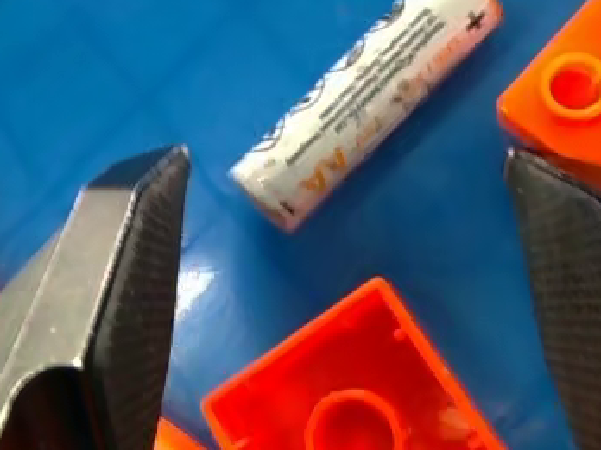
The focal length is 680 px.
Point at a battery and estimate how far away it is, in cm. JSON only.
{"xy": [448, 12], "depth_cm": 11.4}
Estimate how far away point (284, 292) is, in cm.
12.0
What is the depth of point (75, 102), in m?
0.15
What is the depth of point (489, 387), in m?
0.10
